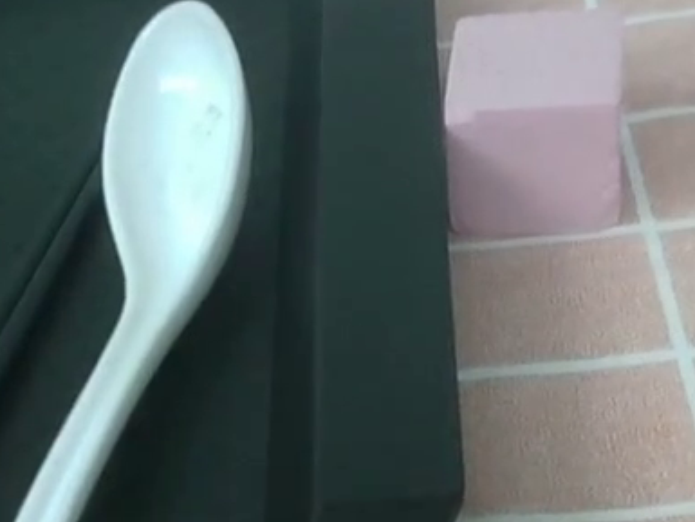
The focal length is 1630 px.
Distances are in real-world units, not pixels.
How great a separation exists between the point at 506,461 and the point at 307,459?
45 millimetres

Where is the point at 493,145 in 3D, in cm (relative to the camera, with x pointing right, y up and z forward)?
(3.0, 2.4, 35.7)

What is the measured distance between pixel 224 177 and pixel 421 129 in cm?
4.2

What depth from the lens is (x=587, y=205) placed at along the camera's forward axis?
1.190ft

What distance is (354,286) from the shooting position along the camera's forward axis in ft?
1.05

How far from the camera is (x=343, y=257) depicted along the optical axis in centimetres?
32.7

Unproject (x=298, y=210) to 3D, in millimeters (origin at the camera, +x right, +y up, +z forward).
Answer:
(-11, 11, 363)

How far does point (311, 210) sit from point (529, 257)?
4.9 cm

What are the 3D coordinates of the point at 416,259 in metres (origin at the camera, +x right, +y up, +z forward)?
(0.013, 0.000, 0.323)

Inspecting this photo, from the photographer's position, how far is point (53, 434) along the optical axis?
13.27 inches

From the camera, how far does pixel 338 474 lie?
0.930 feet

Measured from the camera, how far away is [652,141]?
0.38 meters

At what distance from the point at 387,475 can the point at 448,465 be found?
0.01 m

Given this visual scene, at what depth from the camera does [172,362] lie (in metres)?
0.35

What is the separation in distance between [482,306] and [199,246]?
61mm

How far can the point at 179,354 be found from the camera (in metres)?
0.35

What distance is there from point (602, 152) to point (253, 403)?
90 millimetres

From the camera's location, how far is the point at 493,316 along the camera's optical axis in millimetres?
348
